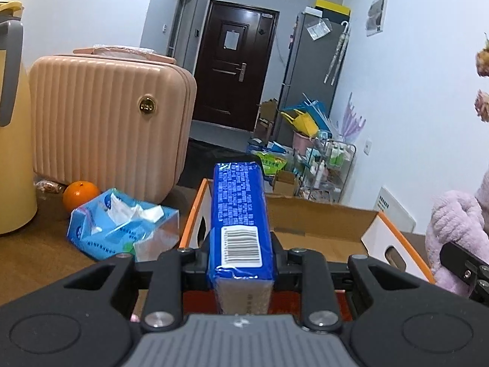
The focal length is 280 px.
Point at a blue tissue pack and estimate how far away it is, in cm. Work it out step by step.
Location: (240, 252)
Endpoints: (209, 238), (270, 238)
Apparent span = 270 - 209 = 61 px
Physical span ~ 2.5 cm
Depth = focal length * physical span / apparent span = 280 * 2.5 / 61 = 11.5 cm
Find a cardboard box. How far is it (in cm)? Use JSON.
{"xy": [284, 181], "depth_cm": 226.6}
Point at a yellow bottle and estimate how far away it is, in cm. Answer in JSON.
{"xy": [7, 195], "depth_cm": 27.9}
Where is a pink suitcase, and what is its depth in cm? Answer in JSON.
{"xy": [111, 121], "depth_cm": 39.7}
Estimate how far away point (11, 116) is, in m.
0.248
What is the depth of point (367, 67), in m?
2.000
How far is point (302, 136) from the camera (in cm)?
262.5
